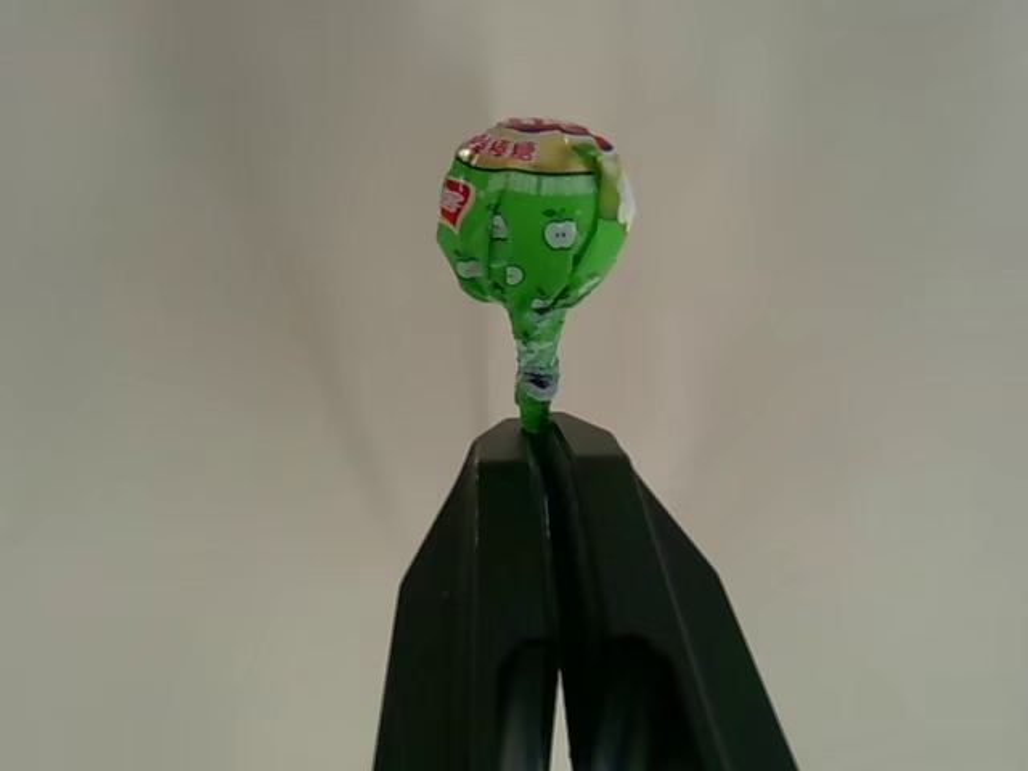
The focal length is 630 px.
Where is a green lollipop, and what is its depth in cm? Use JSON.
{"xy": [532, 224], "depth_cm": 7.9}
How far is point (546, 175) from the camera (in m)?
0.08
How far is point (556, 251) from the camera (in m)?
0.08
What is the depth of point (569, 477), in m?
0.07
